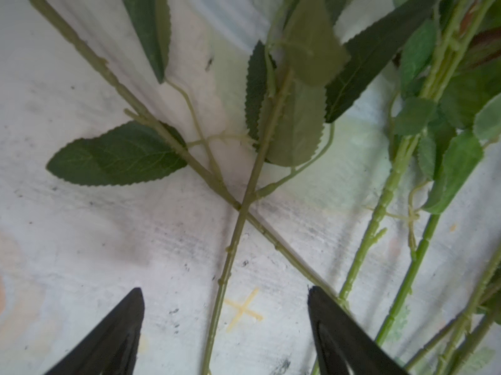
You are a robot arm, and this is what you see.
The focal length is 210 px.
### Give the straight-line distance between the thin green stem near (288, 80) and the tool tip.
Approximately 3.9 inches.

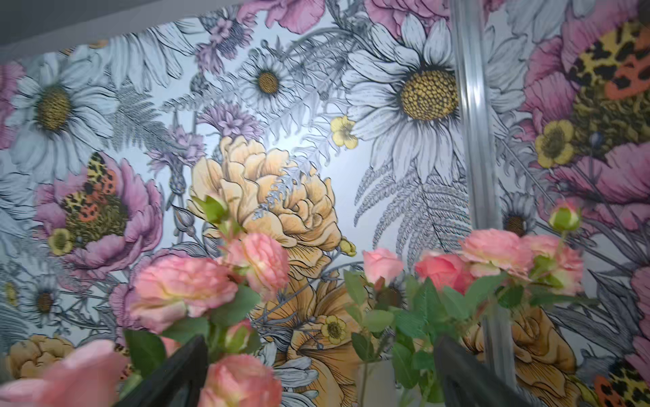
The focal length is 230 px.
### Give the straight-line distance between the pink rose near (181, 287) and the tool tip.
Approximately 5.0 inches.

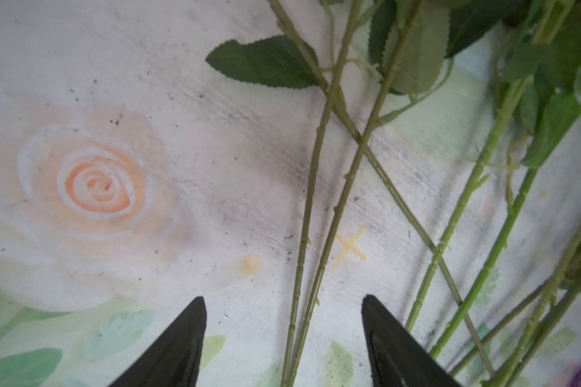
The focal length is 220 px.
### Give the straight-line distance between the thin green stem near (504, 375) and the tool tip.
Approximately 8.9 inches.

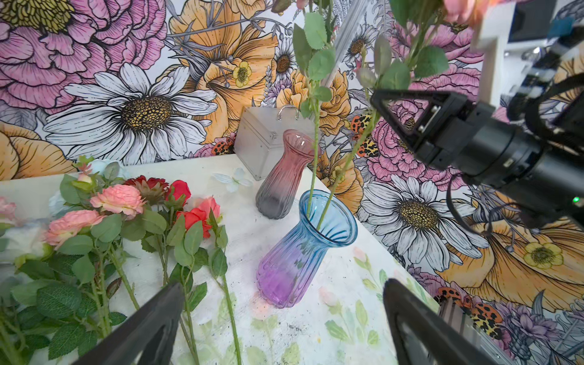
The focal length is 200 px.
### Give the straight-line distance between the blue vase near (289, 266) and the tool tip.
Approximately 10.8 inches.

